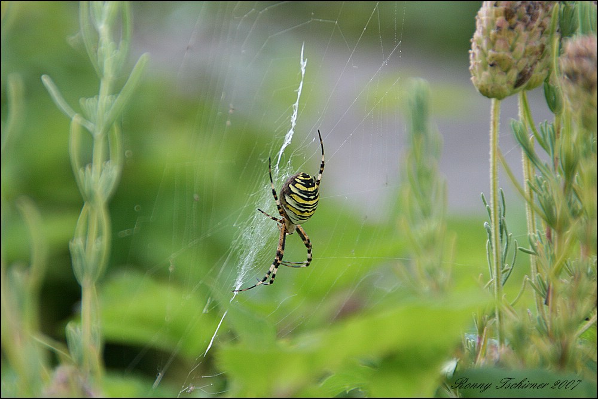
How far do you reckon the wasp spider seen at <292, 214> is from the point at <338, 264>? Tell me briefly.
Roughly 3.2cm in a straight line.
farther from camera: the point at <268, 212> than the point at <338, 264>? Reply YES or NO.
YES
I want the one farther from the camera, the point at <299, 316> or the wasp spider. Answer in a sentence.
The wasp spider lies farther out.
Are the camera and the point at <141, 119> more than 20cm apart? Reply YES or NO.
YES
What is the direct line distance between the point at <299, 316> and the point at <141, 119>? Tell me briefly.
About 15.0cm.
